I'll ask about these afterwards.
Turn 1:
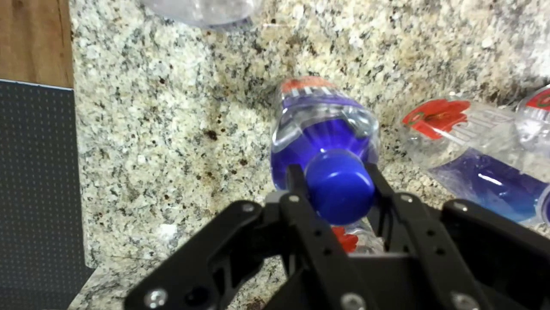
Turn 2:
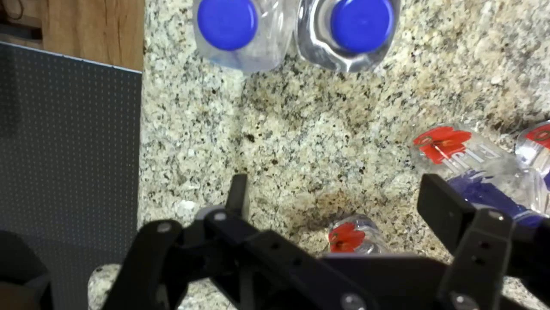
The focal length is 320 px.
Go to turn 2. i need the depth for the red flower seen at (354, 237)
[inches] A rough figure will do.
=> 14 inches
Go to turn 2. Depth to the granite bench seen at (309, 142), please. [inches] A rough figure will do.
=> 15 inches
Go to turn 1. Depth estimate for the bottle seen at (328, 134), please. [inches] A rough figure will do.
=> 7 inches
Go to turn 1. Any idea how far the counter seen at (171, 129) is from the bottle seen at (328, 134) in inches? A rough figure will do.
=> 8 inches
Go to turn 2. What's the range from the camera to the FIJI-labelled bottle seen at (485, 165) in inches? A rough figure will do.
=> 10 inches
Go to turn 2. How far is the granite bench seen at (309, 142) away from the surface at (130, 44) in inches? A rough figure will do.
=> 42 inches
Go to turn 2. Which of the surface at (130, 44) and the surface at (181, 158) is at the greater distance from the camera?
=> the surface at (130, 44)
